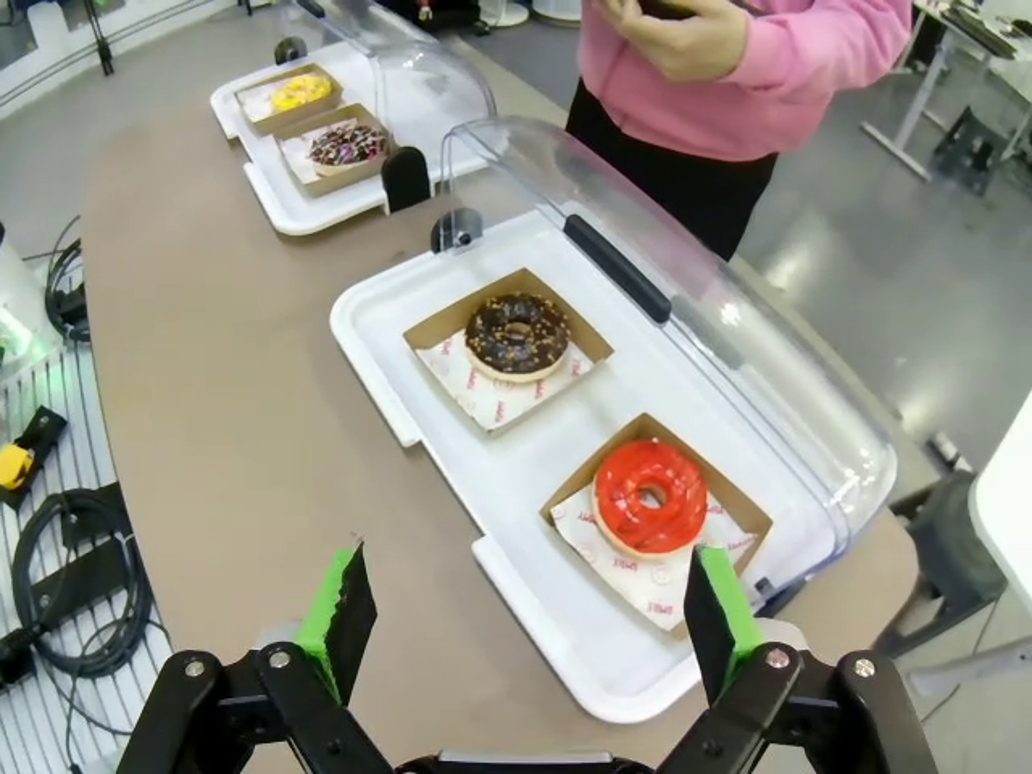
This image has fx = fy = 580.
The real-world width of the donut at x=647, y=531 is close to nine centimetres.
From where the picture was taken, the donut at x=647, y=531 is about forty-two centimetres away.
